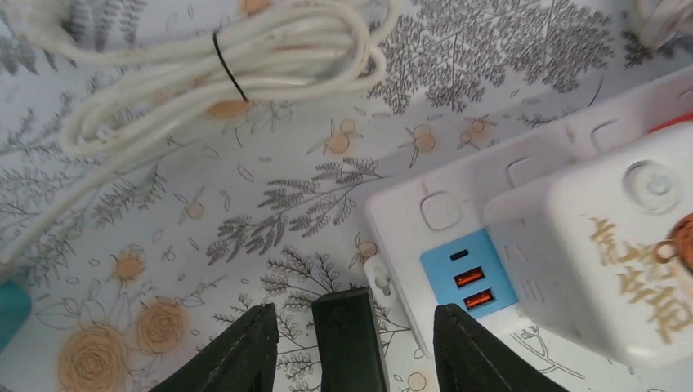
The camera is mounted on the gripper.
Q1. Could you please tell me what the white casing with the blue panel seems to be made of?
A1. It seems to be made of hard plastic.

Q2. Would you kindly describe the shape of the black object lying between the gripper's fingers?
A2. It is a long rectangular block.

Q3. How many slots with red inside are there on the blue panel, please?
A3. Two slots

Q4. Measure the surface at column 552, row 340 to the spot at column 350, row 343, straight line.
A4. 10.3 centimeters

